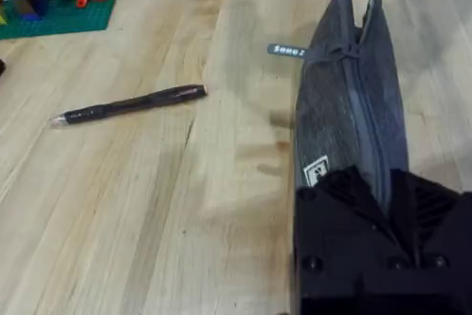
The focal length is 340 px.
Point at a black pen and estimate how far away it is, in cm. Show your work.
Pixel: (129, 105)
Edge pixels: (51, 120), (206, 90)
Size in pixels = √((206 − 51)² + (120 − 90)²) = 158 px
Actual size ≈ 14.5 cm
Depth = focal length × actual size / size in pixels = 340 × 14.5 / 158 = 31.2 cm
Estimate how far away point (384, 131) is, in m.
0.196
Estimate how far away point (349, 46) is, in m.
0.215
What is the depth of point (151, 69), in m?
0.362
